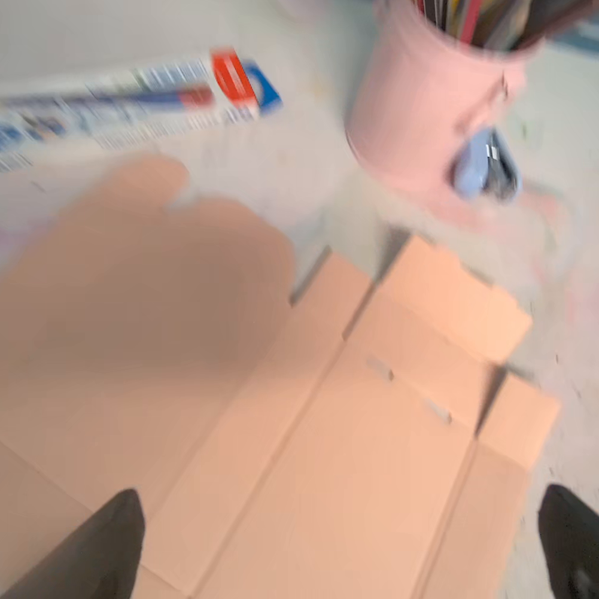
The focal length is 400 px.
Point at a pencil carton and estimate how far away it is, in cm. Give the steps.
Pixel: (71, 118)
Edges: (98, 72), (113, 154)
Apparent span = sqrt((113 - 98)^2 + (154 - 72)^2) = 83 px
Actual span: about 5.4 cm
Depth = focal length * actual span / apparent span = 400 * 5.4 / 83 = 26.0 cm
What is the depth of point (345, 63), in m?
0.351
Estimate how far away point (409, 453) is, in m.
0.248
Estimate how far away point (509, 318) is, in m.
0.294
